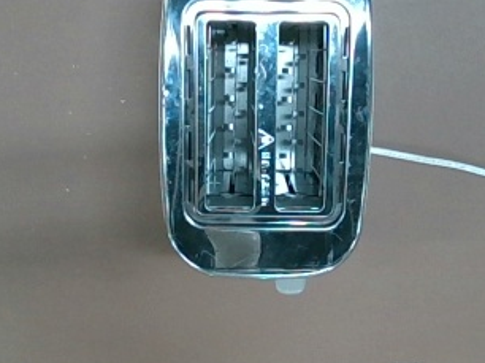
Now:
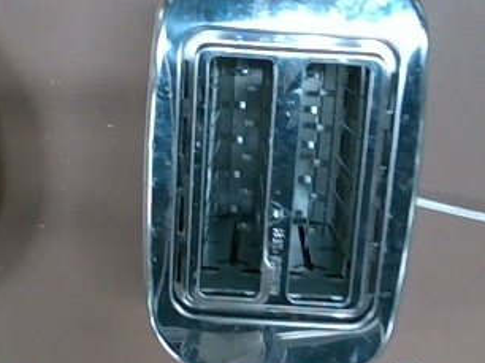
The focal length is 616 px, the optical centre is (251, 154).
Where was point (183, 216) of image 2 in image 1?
[191, 147]
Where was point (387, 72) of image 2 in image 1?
[342, 26]
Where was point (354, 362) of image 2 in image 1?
[331, 258]
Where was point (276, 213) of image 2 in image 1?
[263, 139]
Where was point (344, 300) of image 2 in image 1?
[320, 209]
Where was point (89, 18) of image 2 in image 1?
[102, 12]
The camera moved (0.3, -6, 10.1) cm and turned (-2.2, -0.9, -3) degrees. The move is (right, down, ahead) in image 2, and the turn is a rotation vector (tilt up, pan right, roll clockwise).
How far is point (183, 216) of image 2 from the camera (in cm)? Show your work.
Match in image 1: (191, 147)
Lens distortion: small
Without the rotation = (191, 147) rotated by (2.2, 0.9, 3) degrees = (202, 120)
Parallax in y = 120 - 216 = -96 px
Pixels from centre = 120 - 154 = -34 px
Depth = (focal length · move down - pixels from centre · move ahead) / parallax = (616 · (-6) - (-34) · 10.1) / (-96) = (-3696 - (-343.4)) / (-96) = -3352.6 / (-96) = 34.9 cm
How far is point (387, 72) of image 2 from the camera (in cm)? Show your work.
Match in image 1: (342, 26)
Lens distortion: small
Without the rotation = (342, 26) rotated by (2.2, 0.9, 3) degrees = (360, 6)
Parallax in y = 6 - 72 = -66 px
Pixels from centre = 6 - 154 = -148 px
Depth = (focal length · move down - pixels from centre · move ahead) / parallax = (616 · (-6) - (-148) · 10.1) / (-66) = (-3696 - (-1494.8)) / (-66) = -2201.2 / (-66) = 33.4 cm
